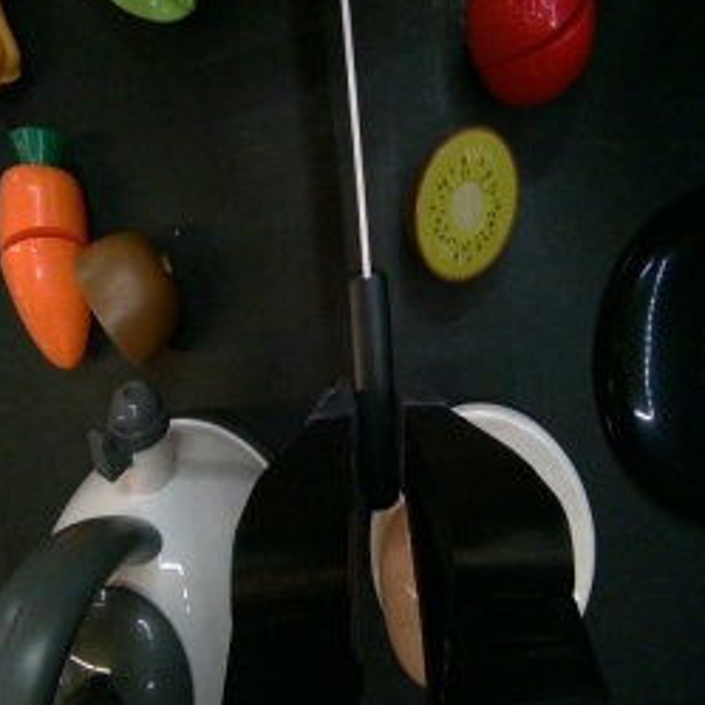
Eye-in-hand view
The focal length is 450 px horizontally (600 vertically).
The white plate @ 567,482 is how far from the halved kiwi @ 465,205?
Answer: 9.1 cm
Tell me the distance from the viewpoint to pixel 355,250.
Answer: 18.6 cm
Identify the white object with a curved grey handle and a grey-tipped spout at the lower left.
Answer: It is a toy kettle.
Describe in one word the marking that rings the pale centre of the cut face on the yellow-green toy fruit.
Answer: Specks
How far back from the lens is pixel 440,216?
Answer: 15.5 cm
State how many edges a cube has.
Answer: A cube has twelve edges.
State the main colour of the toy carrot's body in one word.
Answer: Orange
